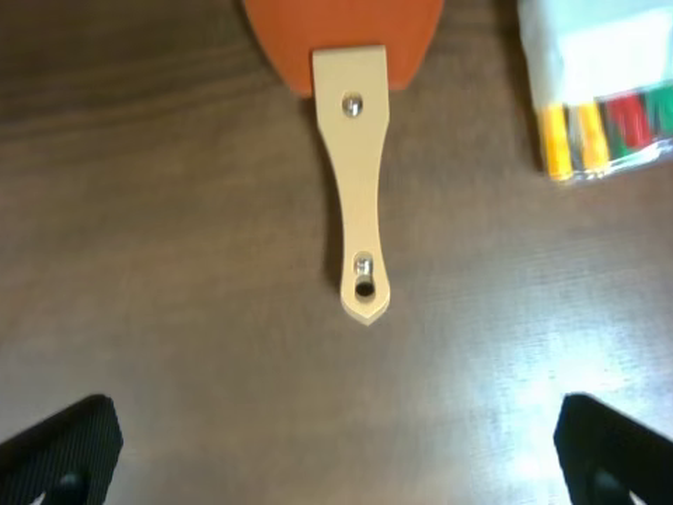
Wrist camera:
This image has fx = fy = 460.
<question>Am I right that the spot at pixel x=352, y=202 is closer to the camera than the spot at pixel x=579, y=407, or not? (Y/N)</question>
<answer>N</answer>
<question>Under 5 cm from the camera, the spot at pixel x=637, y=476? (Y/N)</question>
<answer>N</answer>
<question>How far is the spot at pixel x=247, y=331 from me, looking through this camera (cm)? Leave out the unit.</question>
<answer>24.6</answer>
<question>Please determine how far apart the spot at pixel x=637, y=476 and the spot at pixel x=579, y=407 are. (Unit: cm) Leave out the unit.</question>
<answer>1.8</answer>
